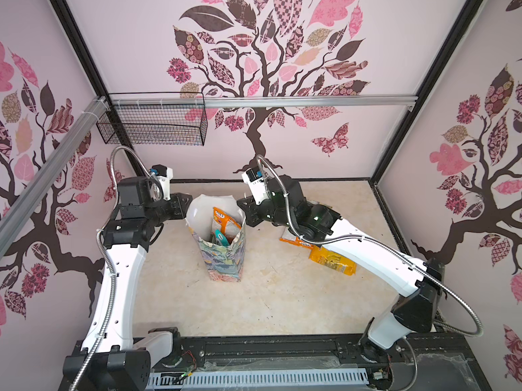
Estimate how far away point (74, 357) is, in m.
0.36
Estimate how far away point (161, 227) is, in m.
0.62
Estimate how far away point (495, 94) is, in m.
0.67
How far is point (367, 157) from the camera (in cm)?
121.6
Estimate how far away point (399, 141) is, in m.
1.08
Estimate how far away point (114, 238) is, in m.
0.47
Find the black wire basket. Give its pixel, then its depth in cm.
(174, 126), 81.9 cm
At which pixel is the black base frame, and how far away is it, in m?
(447, 362), 0.741 m
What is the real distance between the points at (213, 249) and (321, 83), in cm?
72.6
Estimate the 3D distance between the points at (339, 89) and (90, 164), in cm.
95.8
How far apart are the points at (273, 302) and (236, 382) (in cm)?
26.2
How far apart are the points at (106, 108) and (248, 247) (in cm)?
74.7
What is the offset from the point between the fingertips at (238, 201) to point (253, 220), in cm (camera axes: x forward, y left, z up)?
-8.5, -4.4, -4.9
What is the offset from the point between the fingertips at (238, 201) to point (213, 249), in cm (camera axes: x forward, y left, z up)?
0.4, 7.2, -14.1
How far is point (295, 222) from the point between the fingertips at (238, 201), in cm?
22.5
